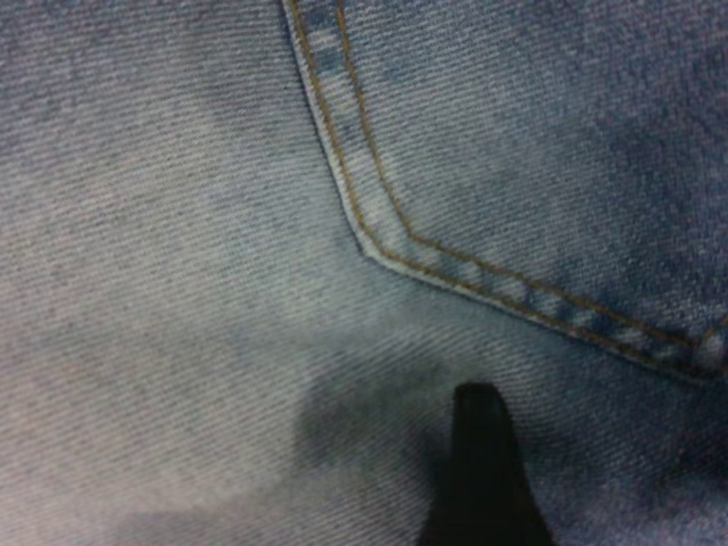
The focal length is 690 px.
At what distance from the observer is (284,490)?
0.120 meters

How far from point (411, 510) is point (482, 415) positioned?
2.3cm

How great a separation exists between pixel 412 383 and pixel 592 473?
35mm

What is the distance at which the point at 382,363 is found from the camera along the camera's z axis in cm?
12.3

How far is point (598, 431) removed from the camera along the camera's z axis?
0.405ft

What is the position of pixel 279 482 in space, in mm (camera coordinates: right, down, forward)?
(-16, 34, 120)

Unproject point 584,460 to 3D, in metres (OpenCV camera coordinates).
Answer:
(0.037, 0.031, 0.123)

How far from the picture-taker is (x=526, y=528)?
8.2 centimetres

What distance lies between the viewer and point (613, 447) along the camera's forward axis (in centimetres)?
12.3

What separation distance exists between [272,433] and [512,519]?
0.161ft

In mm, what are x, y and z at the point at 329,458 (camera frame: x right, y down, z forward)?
(-7, 31, 121)

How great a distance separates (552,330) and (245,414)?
2.24 inches

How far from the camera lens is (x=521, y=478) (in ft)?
0.313

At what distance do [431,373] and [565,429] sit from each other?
2.5cm

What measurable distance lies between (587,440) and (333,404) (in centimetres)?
4.5

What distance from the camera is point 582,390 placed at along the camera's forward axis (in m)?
0.125

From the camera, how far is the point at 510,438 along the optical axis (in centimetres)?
10.6

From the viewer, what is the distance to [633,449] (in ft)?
0.404
